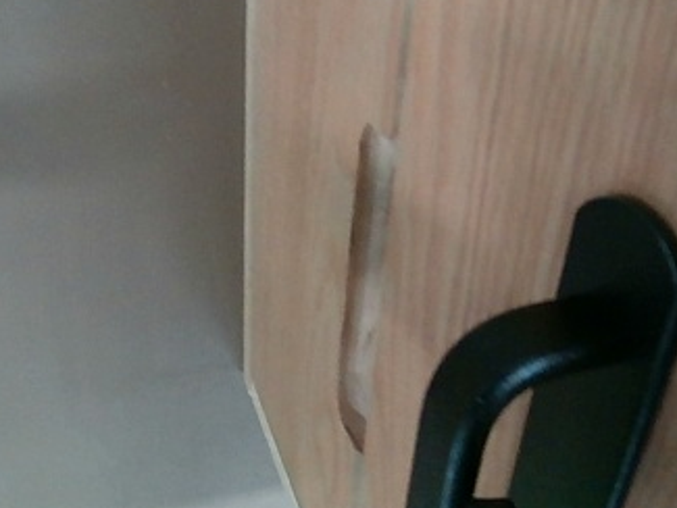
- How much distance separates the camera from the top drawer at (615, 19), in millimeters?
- 138 mm
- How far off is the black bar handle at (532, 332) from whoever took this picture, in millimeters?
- 141 mm
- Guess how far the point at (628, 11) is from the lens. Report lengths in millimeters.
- 135 mm
